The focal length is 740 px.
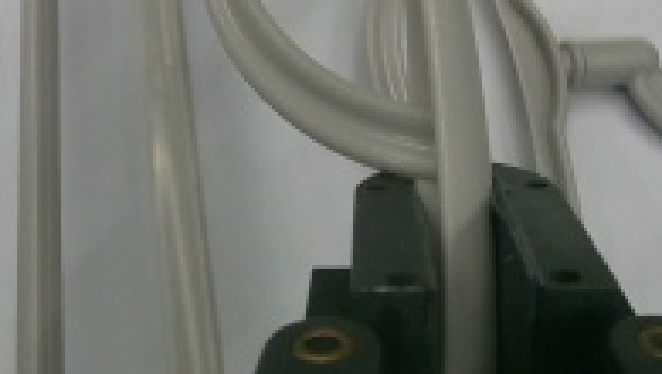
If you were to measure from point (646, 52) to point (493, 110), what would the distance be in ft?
0.152

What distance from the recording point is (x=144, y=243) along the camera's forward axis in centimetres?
17.4

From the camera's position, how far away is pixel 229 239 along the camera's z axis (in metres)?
0.176

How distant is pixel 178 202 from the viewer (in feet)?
0.585

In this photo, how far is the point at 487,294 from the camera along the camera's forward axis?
0.092 m

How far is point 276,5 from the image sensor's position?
0.201 m

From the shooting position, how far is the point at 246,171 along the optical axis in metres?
0.183

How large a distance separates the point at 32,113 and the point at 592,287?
0.150m

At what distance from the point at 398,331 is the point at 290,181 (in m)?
0.109

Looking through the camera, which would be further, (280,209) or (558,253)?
(280,209)

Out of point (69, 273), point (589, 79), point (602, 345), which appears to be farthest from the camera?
point (589, 79)

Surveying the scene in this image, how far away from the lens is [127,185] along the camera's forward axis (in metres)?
0.179

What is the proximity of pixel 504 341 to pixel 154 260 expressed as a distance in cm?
10.7

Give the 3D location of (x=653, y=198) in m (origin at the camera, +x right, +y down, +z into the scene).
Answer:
(0.085, 0.003, 0.188)

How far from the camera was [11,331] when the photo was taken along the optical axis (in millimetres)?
164

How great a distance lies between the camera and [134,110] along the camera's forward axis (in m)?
0.186

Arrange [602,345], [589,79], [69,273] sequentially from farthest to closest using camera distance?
[589,79]
[69,273]
[602,345]

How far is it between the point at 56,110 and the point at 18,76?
0.045 ft

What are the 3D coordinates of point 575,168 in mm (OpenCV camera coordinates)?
(65, -5, 190)

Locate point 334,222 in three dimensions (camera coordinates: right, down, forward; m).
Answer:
(0.001, 0.009, 0.180)

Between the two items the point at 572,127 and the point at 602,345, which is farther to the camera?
the point at 572,127

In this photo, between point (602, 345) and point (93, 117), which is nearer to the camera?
point (602, 345)
